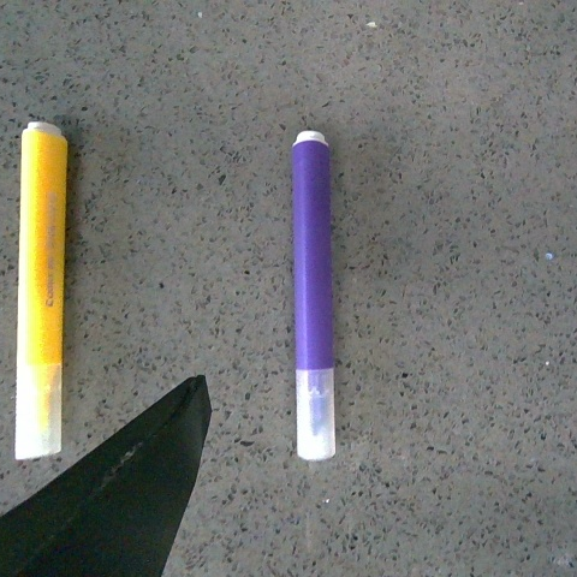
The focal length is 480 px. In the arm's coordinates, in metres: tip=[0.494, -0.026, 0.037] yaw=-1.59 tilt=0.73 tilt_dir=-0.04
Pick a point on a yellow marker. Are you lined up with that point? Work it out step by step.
Yellow marker: pixel (43, 144)
Spot straight below the gripper: (367, 395)
Offset right in the picture ~ -0.132 m
Offset up in the picture ~ 0.095 m
Picture right, in the arm's axes = (cos(yaw), sin(yaw)) = (cos(-1.59), sin(-1.59)) = (-0.019, -1.000)
Picture up, in the arm's axes = (-sin(yaw), cos(yaw)) = (1.000, -0.019)
Move = offset right * picture right + offset up * picture up = -0.132 * (-0.019, -1.000) + 0.095 * (1.000, -0.019) = (0.098, 0.130) m
Target = tip + move = (0.494, -0.026) + (0.098, 0.130) = (0.592, 0.104) m
Length of the move = sqrt(0.098**2 + 0.130**2) = 0.163 m
Lined up (within 0.02 m)? 0.163 >= 0.02, so no
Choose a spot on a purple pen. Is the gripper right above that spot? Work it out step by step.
Purple pen: pixel (313, 271)
Spot straight below the gripper: (367, 395)
Offset right in the picture ~ -0.023 m
Offset up in the picture ~ 0.049 m
Picture right, in the arm's axes = (cos(yaw), sin(yaw)) = (cos(-1.59), sin(-1.59)) = (-0.019, -1.000)
Picture up, in the arm's axes = (-sin(yaw), cos(yaw)) = (1.000, -0.019)
Move = offset right * picture right + offset up * picture up = -0.023 * (-0.019, -1.000) + 0.049 * (1.000, -0.019) = (0.049, 0.022) m
Target = tip + move = (0.494, -0.026) + (0.049, 0.022) = (0.543, -0.004) m
Length of the move = sqrt(0.049**2 + 0.022**2) = 0.054 m
Lined up (within 0.02 m)? 0.054 >= 0.02, so no
